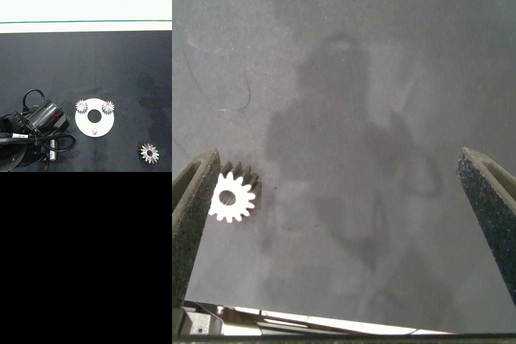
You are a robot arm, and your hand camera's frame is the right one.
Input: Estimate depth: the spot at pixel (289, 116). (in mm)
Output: The camera is 276mm from the spot at pixel (289, 116).
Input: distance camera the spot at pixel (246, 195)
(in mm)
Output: The depth is 268mm.
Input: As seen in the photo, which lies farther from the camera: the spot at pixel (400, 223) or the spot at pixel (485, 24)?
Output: The spot at pixel (400, 223) is farther.
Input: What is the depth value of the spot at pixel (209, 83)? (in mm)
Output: Roughly 262mm.
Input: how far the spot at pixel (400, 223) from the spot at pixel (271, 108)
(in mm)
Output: approx 169mm
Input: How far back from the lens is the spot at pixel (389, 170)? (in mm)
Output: The depth is 299mm.
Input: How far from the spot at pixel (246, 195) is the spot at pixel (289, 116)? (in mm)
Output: roughly 81mm
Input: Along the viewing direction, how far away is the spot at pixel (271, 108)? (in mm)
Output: About 273mm.
